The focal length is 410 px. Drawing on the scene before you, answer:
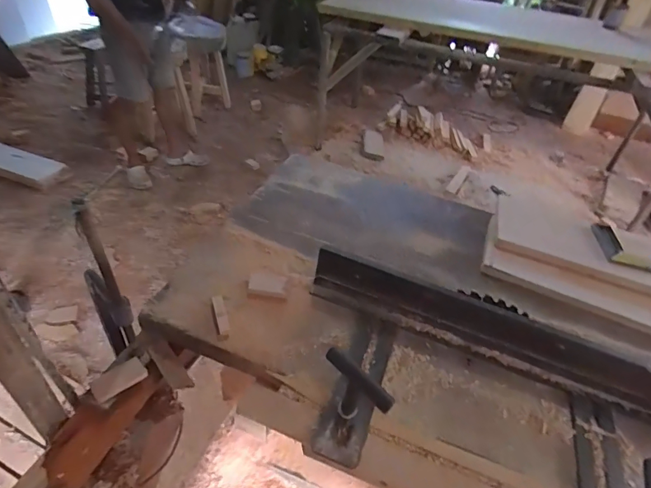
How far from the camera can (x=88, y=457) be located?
21.46 inches

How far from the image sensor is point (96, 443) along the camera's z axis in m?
0.557

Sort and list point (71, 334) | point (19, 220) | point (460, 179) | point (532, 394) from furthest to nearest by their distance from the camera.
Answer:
point (460, 179)
point (19, 220)
point (71, 334)
point (532, 394)

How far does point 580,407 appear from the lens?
0.620 m

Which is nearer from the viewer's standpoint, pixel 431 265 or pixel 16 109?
pixel 431 265

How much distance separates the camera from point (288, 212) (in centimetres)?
91.1

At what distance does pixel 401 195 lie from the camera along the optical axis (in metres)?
1.005

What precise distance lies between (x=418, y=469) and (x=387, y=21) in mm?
2398

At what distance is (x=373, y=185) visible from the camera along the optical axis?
101.4cm

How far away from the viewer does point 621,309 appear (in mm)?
781

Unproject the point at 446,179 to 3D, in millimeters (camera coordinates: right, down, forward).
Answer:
(760, -404, 2576)

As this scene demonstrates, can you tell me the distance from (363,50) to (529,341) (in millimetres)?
1971

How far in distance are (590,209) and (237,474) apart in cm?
236.3

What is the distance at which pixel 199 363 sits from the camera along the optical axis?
144.9 centimetres

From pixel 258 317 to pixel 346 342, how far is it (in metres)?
0.148

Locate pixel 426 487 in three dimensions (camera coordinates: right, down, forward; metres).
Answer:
(0.130, 0.312, 0.528)

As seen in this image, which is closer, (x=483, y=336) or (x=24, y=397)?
(x=24, y=397)

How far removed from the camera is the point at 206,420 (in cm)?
127.1

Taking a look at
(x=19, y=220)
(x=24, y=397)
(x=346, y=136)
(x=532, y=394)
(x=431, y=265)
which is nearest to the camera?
(x=24, y=397)

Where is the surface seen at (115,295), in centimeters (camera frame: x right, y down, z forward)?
(-28.3, 7.0, 55.3)

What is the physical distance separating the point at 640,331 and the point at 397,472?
555 millimetres

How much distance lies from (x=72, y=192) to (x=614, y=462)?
7.279ft

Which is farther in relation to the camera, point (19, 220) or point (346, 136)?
point (346, 136)
